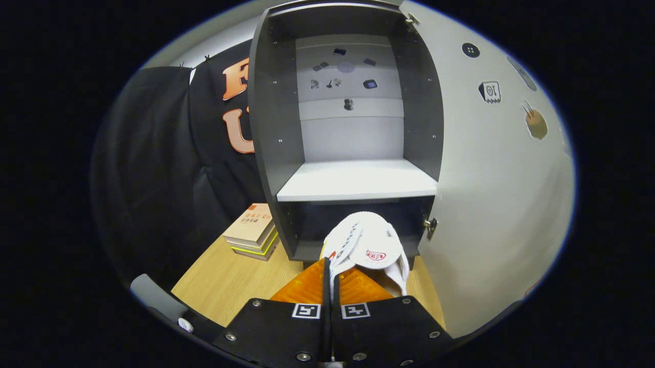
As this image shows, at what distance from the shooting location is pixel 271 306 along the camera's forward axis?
0.06m

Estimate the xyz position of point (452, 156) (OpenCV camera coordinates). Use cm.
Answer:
(19.7, -6.4, 21.7)

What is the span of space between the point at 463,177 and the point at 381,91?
17.06 inches

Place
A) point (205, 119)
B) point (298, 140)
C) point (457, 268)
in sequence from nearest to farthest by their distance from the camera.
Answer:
1. point (457, 268)
2. point (298, 140)
3. point (205, 119)

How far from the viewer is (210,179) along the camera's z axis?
2.708 feet

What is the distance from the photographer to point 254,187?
2.888 ft

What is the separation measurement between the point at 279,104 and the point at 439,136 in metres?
0.36

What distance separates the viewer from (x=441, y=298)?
0.645ft

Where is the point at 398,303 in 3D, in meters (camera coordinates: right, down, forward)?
(0.035, 0.068, 0.063)

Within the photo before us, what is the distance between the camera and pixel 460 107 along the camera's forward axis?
160mm

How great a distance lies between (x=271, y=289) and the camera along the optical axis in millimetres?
385

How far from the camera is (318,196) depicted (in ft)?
1.01

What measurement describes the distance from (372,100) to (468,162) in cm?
41.1

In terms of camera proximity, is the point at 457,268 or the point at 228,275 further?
the point at 228,275

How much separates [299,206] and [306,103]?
38.4 centimetres

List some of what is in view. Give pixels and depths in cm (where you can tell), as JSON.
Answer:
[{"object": "white slippers", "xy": [369, 250]}, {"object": "tabletop", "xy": [225, 281], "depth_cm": 39.5}]

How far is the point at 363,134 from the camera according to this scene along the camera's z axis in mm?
516

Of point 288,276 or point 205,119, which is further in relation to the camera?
point 205,119
